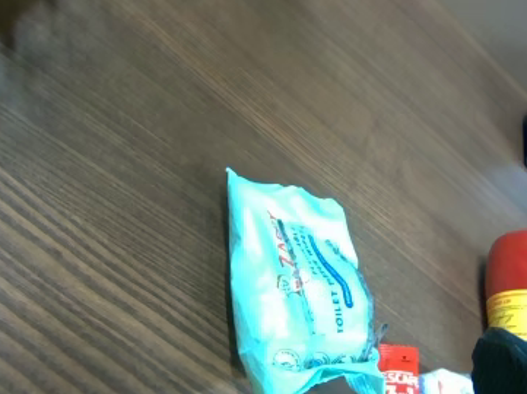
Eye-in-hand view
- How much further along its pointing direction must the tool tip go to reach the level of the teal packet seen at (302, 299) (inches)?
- 3.8 inches
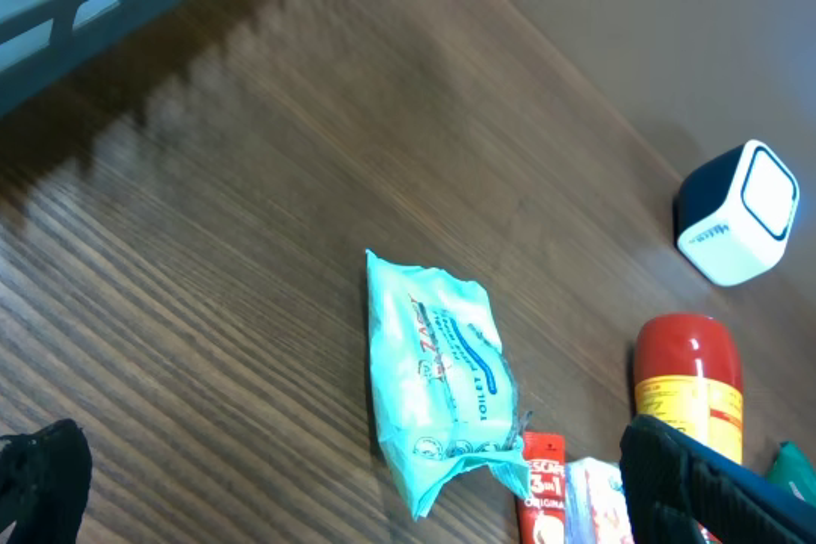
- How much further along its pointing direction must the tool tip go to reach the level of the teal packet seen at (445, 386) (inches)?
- 3.8 inches
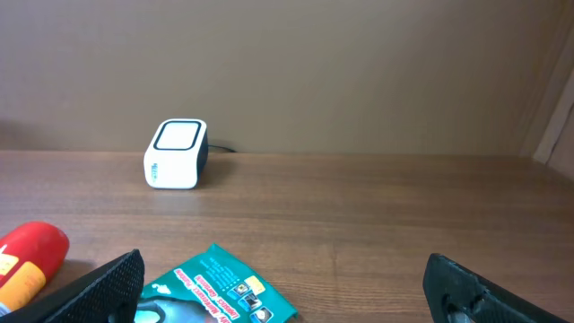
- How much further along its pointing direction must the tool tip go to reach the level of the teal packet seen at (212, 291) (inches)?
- 5.2 inches
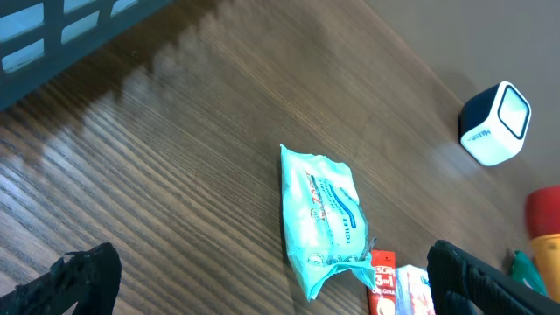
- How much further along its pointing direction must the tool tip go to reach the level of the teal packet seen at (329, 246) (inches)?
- 3.2 inches
